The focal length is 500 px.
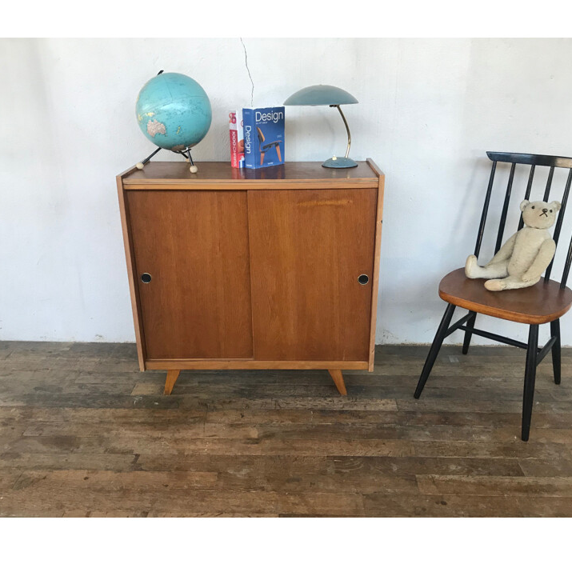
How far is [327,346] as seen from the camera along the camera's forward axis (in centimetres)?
215

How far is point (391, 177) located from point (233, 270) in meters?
0.92

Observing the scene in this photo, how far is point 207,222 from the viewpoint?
6.42 feet

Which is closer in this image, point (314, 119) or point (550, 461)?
point (550, 461)

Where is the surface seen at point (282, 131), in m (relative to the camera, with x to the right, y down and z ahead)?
(-0.01, -0.68, 2.17)

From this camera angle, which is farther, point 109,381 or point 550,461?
point 109,381

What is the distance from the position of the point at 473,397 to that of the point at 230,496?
1162 millimetres

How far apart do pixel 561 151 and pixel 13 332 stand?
2.93 meters

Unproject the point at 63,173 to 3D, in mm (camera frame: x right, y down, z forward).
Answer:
(-1080, -548, 2424)

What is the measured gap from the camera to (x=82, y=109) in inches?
91.3

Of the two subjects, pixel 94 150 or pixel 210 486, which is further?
pixel 94 150

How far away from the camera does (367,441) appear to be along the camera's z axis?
1.97 m

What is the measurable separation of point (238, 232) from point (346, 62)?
36.7 inches

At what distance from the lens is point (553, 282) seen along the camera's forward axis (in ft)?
7.09

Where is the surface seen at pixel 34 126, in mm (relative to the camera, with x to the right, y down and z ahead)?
(-1189, -751, 2354)

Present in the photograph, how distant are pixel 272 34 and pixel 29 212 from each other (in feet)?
4.80

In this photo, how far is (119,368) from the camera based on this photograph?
2.47 m

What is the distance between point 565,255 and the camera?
244 centimetres

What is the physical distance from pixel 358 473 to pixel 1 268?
81.2 inches

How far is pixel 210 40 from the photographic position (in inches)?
86.1

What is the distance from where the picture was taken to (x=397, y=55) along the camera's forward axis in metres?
2.18
